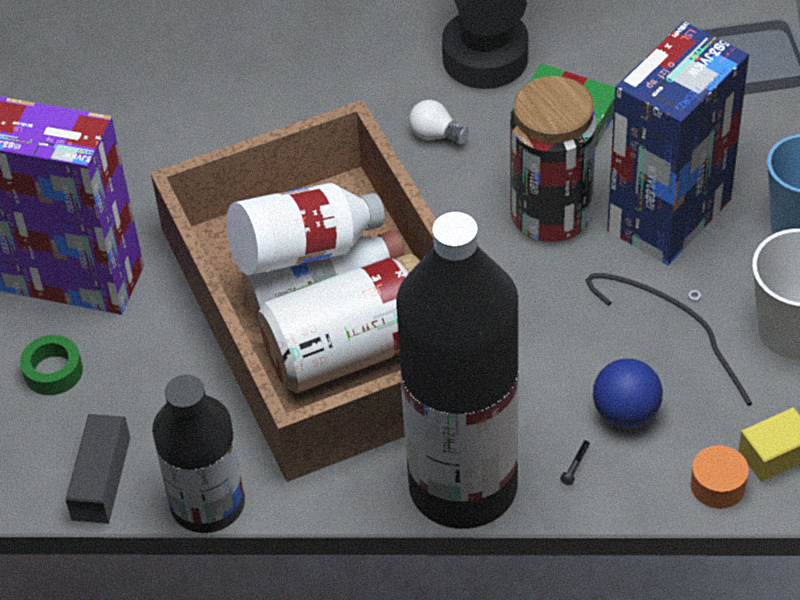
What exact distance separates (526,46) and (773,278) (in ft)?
1.159

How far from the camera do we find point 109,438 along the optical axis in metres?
1.654

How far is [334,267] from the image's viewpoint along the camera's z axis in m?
1.738

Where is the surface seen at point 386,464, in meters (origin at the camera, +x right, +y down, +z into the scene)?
(-0.011, 0.133, 1.667)

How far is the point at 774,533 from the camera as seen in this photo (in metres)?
1.610

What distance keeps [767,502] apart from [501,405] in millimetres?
257

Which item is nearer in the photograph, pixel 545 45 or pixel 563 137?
pixel 563 137

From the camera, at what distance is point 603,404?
1650 millimetres

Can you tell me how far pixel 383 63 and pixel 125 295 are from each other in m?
0.362

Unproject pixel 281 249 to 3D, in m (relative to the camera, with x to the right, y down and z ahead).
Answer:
(-0.097, -0.041, 1.676)

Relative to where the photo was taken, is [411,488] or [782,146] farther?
[782,146]

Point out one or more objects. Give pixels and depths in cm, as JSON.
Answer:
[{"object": "block", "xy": [98, 468], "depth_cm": 163.6}]

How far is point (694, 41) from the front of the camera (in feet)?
5.582

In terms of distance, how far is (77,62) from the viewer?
6.483 feet

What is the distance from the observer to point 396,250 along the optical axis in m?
1.761

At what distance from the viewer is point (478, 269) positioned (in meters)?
1.428

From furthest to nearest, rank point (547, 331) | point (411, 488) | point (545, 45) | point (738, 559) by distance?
point (738, 559), point (545, 45), point (547, 331), point (411, 488)

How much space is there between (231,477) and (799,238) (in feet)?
1.666
